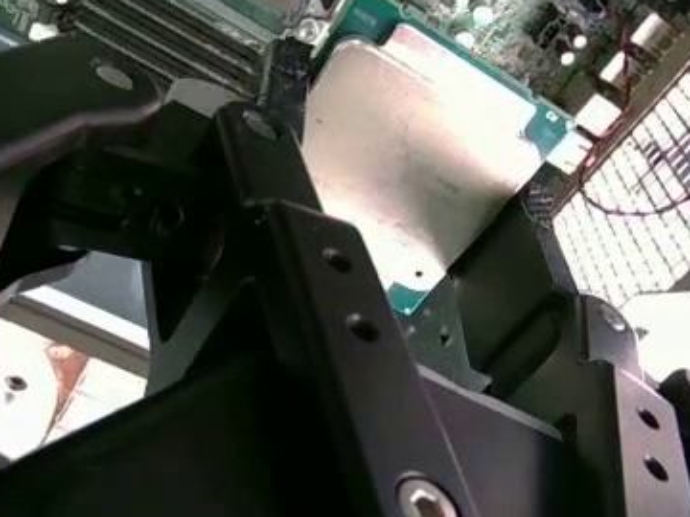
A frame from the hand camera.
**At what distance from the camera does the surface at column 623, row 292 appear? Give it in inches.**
roughly 9.8 inches

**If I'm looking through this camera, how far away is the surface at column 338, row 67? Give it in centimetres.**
roughly 14.3 centimetres

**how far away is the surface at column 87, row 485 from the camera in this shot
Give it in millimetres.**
roughly 62 millimetres

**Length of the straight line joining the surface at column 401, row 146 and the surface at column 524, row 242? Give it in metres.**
roughly 0.030 metres

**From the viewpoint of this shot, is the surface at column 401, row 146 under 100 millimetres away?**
no

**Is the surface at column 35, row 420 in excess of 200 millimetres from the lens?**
yes

